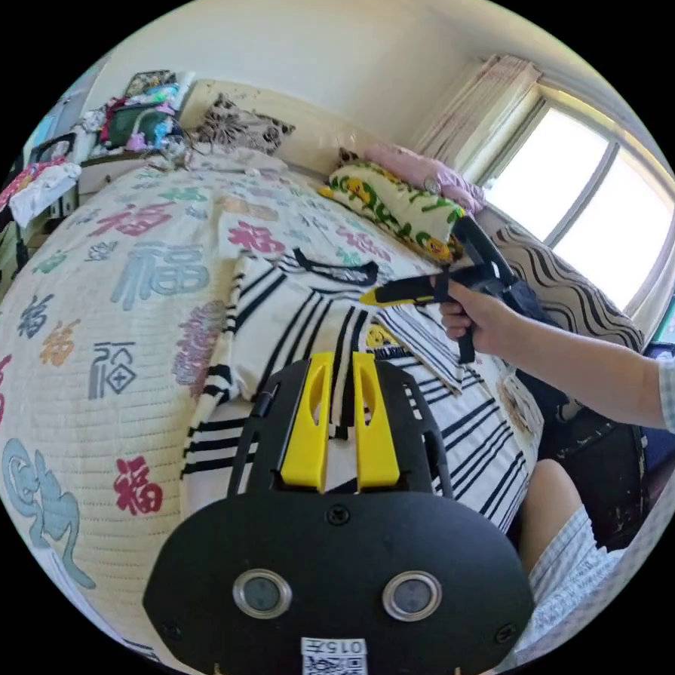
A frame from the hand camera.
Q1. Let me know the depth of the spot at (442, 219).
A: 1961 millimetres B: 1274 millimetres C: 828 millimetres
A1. C

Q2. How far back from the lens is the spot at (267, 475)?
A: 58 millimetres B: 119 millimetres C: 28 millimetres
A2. A

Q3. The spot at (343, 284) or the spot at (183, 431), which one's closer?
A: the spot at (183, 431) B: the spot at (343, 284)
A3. A

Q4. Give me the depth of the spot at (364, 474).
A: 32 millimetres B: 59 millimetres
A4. B

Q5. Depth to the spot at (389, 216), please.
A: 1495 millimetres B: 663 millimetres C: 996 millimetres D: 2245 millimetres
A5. C

